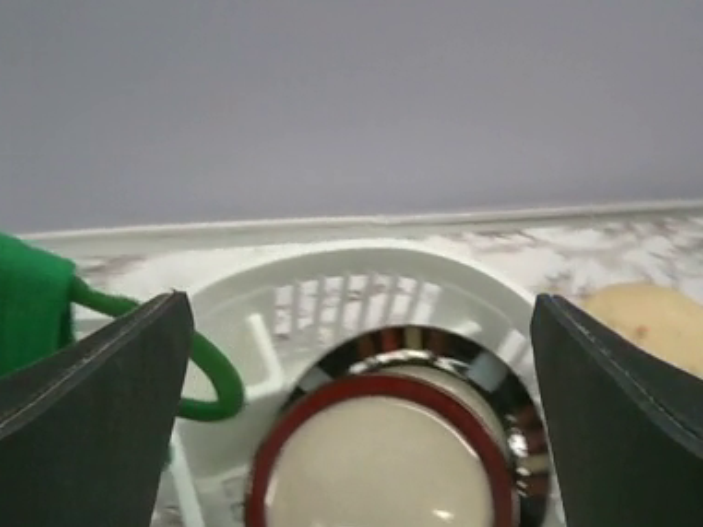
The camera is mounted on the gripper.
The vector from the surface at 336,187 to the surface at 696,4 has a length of 42.6cm.
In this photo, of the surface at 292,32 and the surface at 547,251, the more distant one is the surface at 547,251.
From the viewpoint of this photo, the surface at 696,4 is 70.6cm away.
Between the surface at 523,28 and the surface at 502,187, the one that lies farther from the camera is the surface at 502,187.
